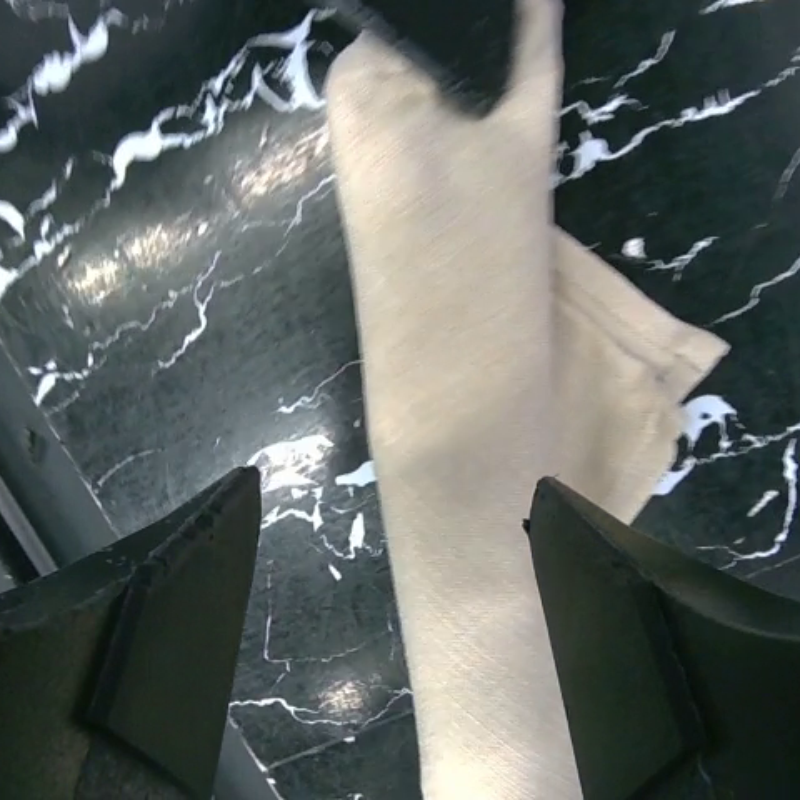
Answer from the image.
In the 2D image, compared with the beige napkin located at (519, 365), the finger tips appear lower.
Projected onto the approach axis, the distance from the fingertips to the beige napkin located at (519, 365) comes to 5 cm.
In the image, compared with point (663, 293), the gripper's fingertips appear lower.
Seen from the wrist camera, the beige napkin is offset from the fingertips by 4 cm to the right.
